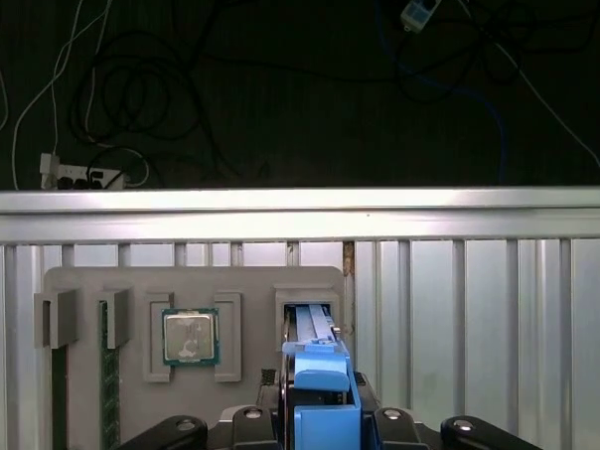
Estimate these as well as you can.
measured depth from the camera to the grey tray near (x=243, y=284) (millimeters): 271
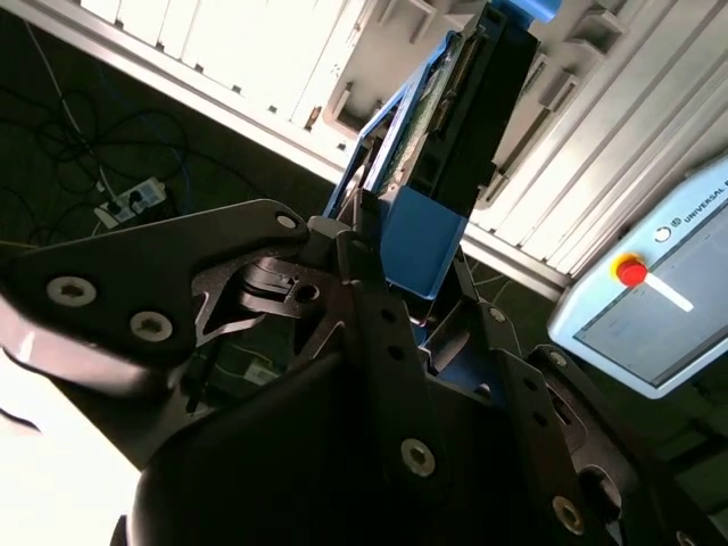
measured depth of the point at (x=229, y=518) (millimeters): 54
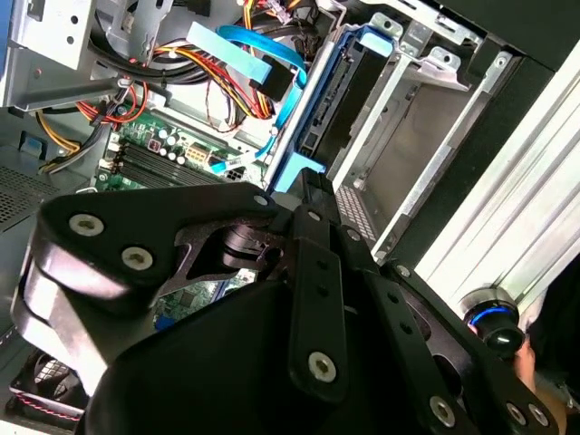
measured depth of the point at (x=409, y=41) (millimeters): 188
